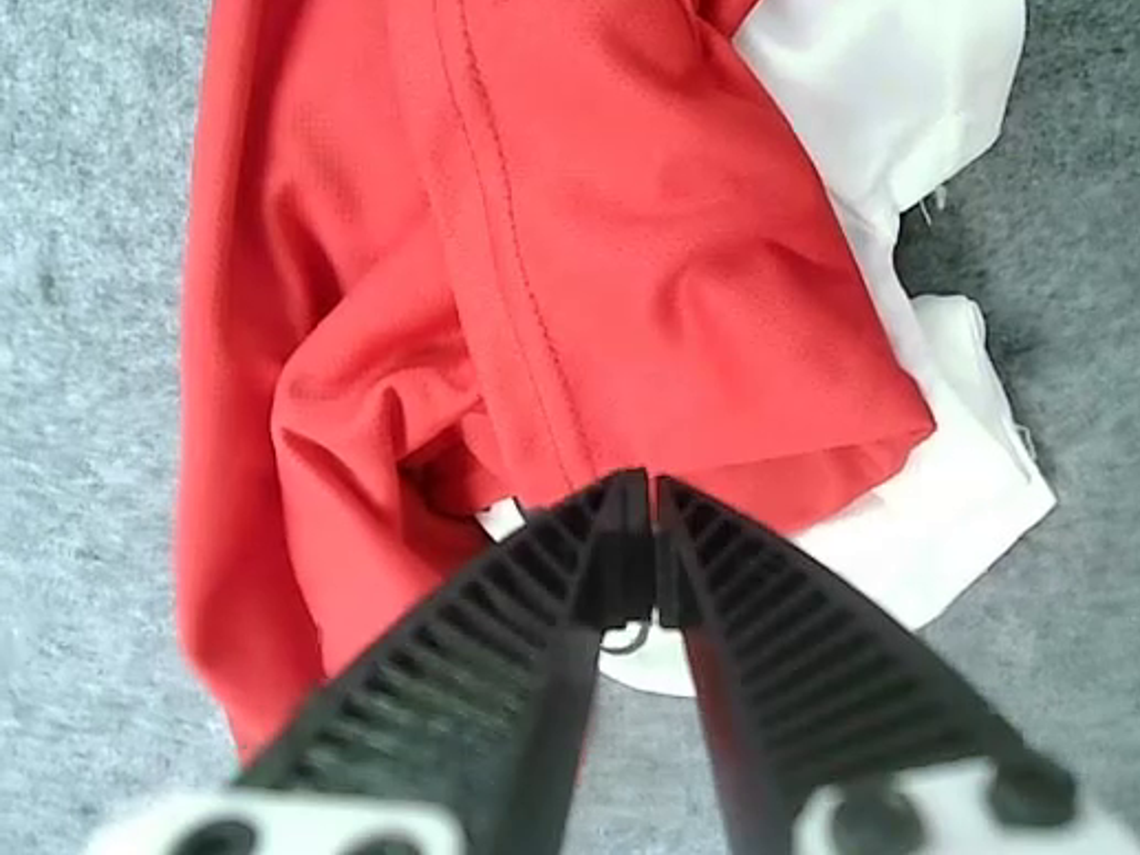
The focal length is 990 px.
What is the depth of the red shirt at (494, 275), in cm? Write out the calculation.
True size ≈ 13.2 cm
Edges: (188, 275), (858, 275)
Size in the image = 858 - 188 = 670 px
Distance from the camera = focal length * true size / size in the image = 990 * 13.2 / 670 = 19.5 cm
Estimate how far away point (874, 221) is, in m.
0.21
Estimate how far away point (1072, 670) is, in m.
0.25
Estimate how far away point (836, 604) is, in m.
0.10
